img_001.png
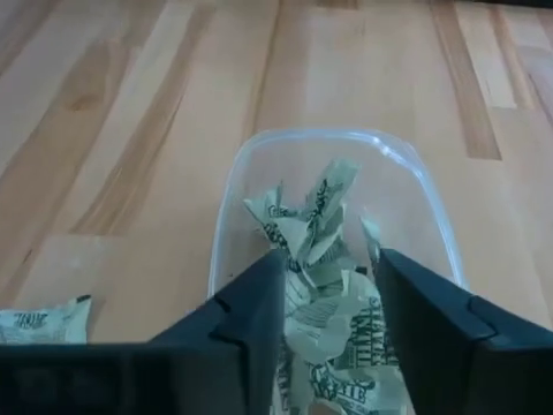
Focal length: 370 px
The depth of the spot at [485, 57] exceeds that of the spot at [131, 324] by 12 centimeters.
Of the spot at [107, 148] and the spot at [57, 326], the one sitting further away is the spot at [107, 148].
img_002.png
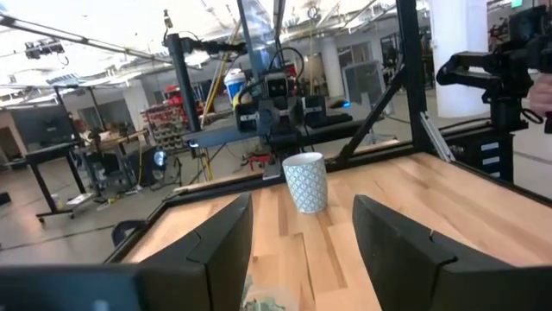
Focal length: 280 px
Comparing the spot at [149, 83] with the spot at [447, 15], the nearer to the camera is the spot at [447, 15].
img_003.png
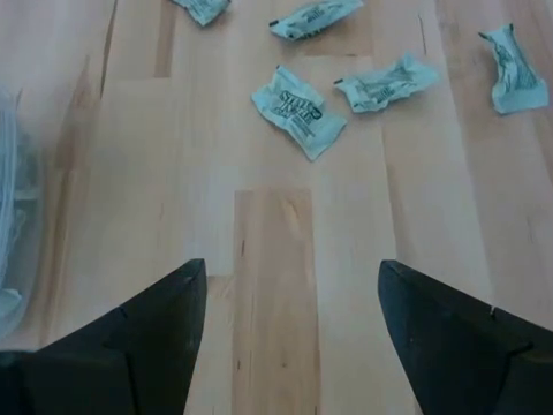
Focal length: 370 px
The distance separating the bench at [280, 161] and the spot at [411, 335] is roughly 14 centimeters.
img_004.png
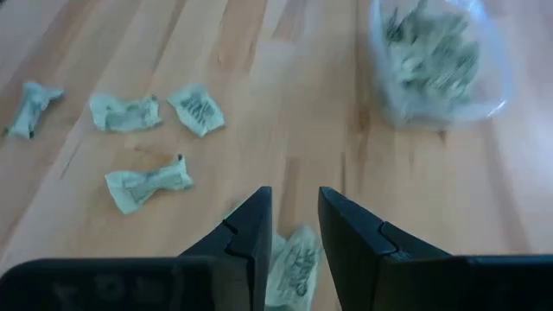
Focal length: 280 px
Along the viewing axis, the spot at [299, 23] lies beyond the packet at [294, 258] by 11 centimeters.
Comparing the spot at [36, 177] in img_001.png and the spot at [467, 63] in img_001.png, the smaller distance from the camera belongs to the spot at [36, 177] in img_001.png.
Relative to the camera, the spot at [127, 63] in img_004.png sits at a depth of 26 centimeters.
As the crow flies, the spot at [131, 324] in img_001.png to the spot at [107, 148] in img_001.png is 12 centimeters.
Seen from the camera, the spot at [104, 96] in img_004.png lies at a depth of 23 centimeters.
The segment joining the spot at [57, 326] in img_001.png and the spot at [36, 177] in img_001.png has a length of 10 centimeters.
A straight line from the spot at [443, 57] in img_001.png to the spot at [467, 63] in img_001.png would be 2 centimeters long.
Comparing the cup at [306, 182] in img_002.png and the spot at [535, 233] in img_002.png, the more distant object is the cup at [306, 182] in img_002.png.
